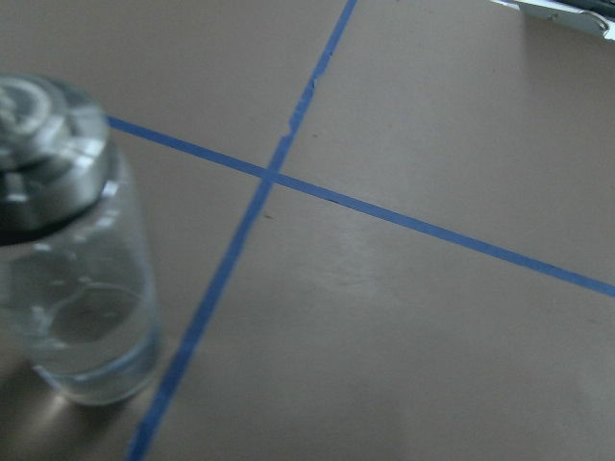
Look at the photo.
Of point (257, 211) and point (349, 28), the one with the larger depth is point (349, 28).
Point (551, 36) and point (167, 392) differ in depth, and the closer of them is point (167, 392).
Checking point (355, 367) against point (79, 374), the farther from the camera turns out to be point (355, 367).
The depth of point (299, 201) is 335 millimeters.
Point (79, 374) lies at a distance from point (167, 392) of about 63 millimeters.
